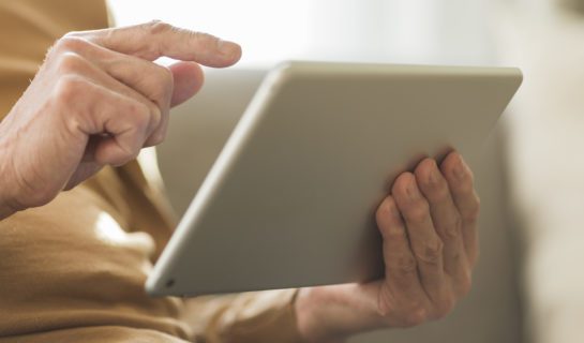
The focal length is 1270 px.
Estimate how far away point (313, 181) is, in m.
0.76
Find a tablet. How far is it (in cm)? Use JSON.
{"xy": [323, 172], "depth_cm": 76.0}
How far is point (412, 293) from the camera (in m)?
0.92
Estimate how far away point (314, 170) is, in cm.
75.4
